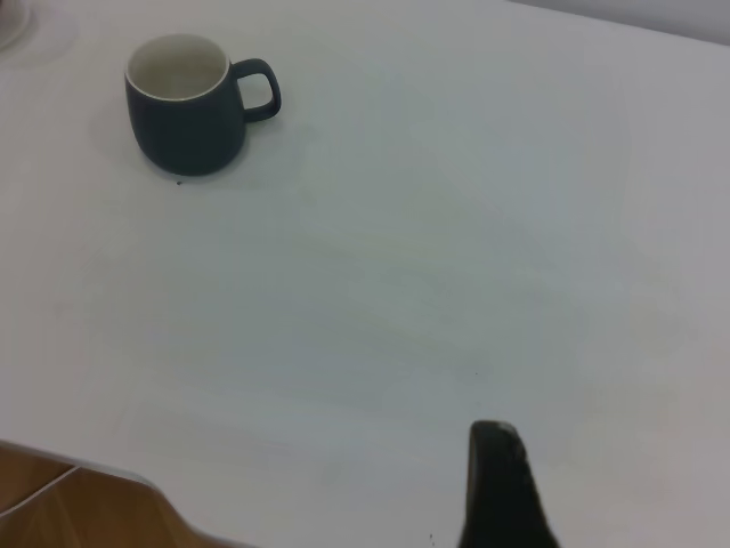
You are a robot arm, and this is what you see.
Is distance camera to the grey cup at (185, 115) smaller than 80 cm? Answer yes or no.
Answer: yes
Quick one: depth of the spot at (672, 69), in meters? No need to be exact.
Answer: about 0.69 m
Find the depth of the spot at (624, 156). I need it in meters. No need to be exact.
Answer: about 0.62 m
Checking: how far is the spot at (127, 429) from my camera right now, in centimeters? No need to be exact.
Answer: about 48 cm
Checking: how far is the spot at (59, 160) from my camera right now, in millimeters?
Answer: about 599 mm
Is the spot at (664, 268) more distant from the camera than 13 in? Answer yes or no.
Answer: yes
